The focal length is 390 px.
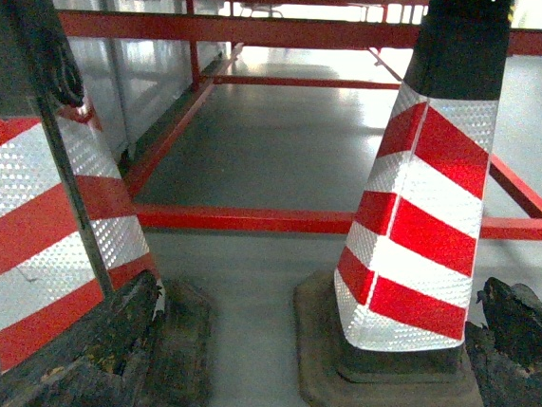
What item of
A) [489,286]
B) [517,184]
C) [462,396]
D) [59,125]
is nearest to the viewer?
[489,286]

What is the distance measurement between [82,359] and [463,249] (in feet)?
1.884

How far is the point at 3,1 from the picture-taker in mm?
360

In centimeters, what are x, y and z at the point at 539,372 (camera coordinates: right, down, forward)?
(5.3, 3.4, 7.3)

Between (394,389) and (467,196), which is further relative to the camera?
(394,389)

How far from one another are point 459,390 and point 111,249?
601mm

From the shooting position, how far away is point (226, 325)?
0.794 metres

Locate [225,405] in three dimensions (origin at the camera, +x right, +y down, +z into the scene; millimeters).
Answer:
(-77, 343, 653)

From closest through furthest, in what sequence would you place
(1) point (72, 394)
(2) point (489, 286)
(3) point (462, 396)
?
1. (1) point (72, 394)
2. (2) point (489, 286)
3. (3) point (462, 396)

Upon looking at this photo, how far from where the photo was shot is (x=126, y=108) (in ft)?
4.208

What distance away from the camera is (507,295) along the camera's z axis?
86 millimetres

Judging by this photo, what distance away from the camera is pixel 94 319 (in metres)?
0.080

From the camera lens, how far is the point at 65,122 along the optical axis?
1.398ft

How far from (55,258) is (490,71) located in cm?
56.2

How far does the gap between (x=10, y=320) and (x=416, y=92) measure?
1.907ft

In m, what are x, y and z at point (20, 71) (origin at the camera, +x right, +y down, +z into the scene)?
(-0.240, -0.127, 0.381)

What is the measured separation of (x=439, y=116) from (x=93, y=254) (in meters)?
0.453

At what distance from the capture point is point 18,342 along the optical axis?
19.68 inches

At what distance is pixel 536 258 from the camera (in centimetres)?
98.5

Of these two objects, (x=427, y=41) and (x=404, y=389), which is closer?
(x=427, y=41)

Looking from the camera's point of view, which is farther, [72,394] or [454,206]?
[454,206]

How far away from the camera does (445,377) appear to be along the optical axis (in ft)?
2.115

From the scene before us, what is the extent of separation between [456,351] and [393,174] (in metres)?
0.345
